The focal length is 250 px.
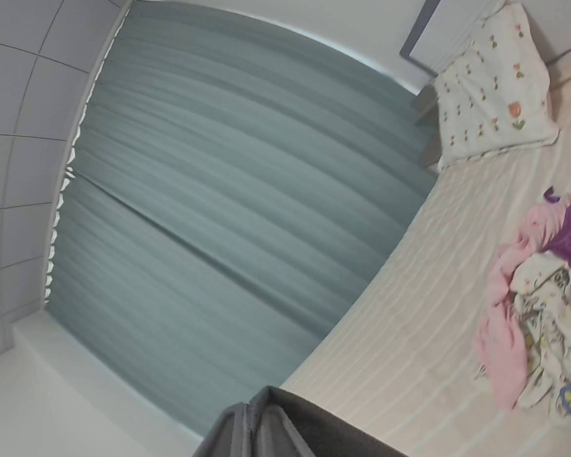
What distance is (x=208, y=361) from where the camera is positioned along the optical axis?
1.81m

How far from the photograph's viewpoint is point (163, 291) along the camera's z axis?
1.80m

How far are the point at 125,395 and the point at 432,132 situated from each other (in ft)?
11.06

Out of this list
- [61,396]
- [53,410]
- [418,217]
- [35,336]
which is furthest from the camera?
[35,336]

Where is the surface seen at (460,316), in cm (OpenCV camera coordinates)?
(42.8, 19.0, 53.1)

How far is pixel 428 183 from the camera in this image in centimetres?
149.7

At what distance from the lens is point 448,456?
11.58 inches

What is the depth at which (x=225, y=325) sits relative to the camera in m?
1.76

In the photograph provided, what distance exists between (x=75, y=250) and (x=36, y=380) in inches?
59.39

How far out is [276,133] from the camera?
1.57 meters

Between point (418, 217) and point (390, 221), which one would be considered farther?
point (390, 221)

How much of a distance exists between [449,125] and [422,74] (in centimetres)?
38.8

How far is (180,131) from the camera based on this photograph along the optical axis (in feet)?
5.41

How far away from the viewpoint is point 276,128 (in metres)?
1.57

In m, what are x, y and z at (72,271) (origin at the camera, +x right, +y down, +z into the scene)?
(-2.071, 0.350, 1.926)

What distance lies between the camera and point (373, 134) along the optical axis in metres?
1.51

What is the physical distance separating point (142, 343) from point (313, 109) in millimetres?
2291

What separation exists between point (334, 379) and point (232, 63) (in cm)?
189.3

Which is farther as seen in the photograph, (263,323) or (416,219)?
(263,323)

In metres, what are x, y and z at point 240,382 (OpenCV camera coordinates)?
(-0.340, 1.250, 1.801)

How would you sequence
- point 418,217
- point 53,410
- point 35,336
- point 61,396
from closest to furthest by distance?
point 418,217 < point 53,410 < point 61,396 < point 35,336

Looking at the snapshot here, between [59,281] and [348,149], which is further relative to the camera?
[59,281]

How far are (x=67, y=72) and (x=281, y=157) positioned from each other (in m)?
1.82
